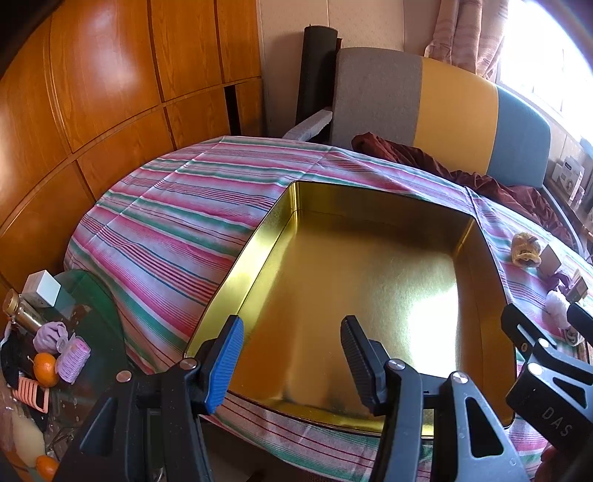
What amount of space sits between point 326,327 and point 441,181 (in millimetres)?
419

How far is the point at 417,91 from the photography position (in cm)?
63.1

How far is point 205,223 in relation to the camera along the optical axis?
33.1cm

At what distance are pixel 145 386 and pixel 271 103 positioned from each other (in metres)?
1.475

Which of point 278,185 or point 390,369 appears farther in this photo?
point 278,185

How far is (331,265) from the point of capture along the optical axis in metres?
0.262

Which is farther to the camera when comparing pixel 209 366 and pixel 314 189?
pixel 314 189

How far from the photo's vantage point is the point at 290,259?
0.270 metres

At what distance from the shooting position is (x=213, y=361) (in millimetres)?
78

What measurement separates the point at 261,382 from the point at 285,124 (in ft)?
4.550

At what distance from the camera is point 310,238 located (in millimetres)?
293

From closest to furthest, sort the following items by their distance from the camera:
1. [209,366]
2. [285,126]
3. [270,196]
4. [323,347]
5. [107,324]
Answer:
[209,366] → [323,347] → [107,324] → [270,196] → [285,126]

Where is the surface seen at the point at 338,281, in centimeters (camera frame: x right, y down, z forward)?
(5.2, 2.5, 24.5)

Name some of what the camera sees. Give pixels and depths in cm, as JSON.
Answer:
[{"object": "shallow rectangular gold metal tin", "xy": [237, 274], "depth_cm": 21.0}]

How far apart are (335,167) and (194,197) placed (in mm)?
283

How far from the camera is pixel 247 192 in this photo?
38.1 cm

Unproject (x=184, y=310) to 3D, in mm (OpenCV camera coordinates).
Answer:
(-119, 57, 229)

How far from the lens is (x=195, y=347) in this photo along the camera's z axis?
6.02 inches
